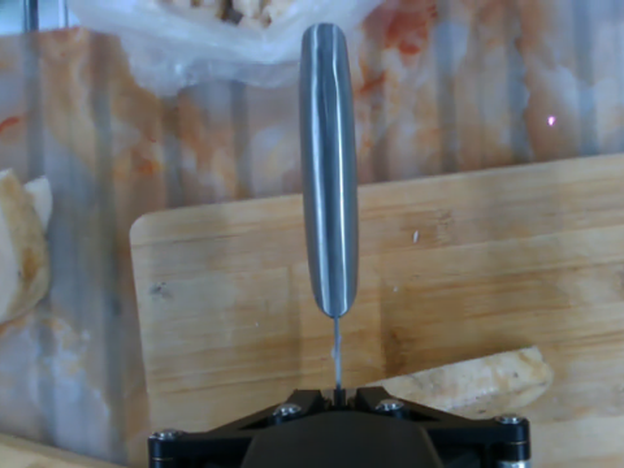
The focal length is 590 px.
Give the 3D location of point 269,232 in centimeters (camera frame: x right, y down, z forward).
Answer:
(-2.3, -0.1, 32.7)

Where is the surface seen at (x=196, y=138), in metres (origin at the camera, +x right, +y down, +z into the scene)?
(-0.067, -0.056, 0.349)

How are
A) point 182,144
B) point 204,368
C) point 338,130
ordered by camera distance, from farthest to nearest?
point 182,144, point 204,368, point 338,130

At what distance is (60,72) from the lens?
14.05 inches

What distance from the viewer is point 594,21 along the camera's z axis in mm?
334

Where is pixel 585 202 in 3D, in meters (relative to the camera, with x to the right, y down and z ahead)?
(0.150, -0.017, 0.315)

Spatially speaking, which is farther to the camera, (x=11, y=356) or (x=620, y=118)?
(x=11, y=356)

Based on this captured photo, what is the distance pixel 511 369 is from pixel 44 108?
0.299 metres

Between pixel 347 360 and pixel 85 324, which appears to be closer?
pixel 347 360

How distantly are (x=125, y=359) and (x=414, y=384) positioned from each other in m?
0.173

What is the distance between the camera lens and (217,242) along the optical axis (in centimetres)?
32.9

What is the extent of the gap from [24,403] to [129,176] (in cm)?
14.6

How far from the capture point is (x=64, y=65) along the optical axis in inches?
14.05

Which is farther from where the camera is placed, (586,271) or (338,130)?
(586,271)

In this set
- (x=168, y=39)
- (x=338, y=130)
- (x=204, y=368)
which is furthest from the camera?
(x=204, y=368)

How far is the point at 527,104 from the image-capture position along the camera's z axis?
33.5cm

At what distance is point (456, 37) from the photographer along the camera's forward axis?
0.340 metres

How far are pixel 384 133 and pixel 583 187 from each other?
0.114 m

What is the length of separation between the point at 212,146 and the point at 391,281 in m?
0.131

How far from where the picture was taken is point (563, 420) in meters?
0.311

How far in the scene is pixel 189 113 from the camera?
1.149 feet

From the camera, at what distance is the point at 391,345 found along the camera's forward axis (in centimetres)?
32.0

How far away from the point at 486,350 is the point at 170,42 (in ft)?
0.761
